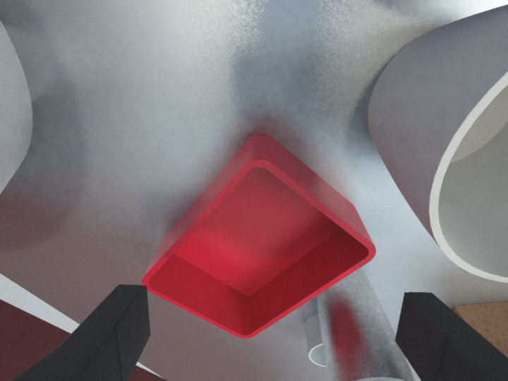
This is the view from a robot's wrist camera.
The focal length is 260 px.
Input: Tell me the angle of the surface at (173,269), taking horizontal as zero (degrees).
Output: 90
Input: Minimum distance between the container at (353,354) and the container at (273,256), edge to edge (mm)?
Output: 22
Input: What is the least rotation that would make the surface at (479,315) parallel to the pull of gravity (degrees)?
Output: 0
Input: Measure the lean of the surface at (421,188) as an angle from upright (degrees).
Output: 1
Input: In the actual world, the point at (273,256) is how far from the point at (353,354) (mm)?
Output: 75
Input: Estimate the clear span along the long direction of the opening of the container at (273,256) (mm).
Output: 110
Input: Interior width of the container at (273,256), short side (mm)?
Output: 81
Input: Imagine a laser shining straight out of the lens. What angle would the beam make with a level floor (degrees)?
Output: 59
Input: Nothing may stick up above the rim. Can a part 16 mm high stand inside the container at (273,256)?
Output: yep
